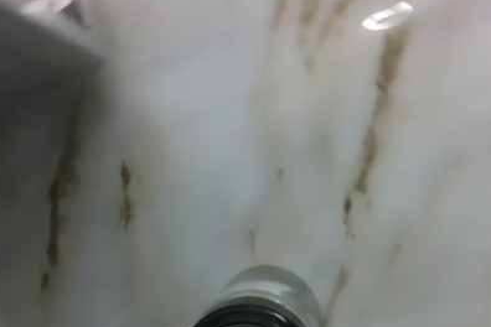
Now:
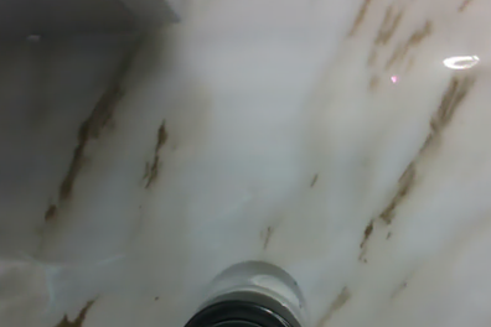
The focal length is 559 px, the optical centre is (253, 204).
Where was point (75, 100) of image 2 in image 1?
[37, 167]
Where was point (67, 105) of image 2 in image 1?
[32, 174]
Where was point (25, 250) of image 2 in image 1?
[32, 321]
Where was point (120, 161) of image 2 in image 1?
[95, 211]
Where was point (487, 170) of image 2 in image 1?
[446, 112]
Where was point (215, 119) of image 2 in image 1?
[170, 144]
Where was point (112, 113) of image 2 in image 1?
[74, 168]
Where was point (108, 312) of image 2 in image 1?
out of view
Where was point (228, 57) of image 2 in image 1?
[165, 83]
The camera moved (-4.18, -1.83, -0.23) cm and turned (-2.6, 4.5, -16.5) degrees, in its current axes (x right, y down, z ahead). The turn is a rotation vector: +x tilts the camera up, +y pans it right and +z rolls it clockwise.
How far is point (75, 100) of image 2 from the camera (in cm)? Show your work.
In image 1: (37, 167)
Lens distortion: small
With the camera's turn undone = (37, 167) rotated by (2.6, -4.5, 16.5) degrees = (8, 71)
Disparity in x = 8 - 75 = -67 px
Pixels from centre = 8 - 253 = -245 px
Depth = (focal length * move right - pixels from centre * move ahead) / disparity = (559 * (-4.18) - (-245) * (-0.23)) / (-67) = (-2336.62 - 56.35) / (-67) = -2392.97 / (-67) = 35.7 cm
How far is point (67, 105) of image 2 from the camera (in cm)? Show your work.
In image 1: (32, 174)
Lens distortion: small
With the camera's turn undone = (32, 174) rotated by (2.6, -4.5, 16.5) degrees = (1, 77)
Disparity in x = 1 - 67 = -66 px
Pixels from centre = 1 - 253 = -252 px
Depth = (focal length * move right - pixels from centre * move ahead) / disparity = (559 * (-4.18) - (-252) * (-0.23)) / (-66) = (-2336.62 - 57.96) / (-66) = -2394.58 / (-66) = 36.3 cm
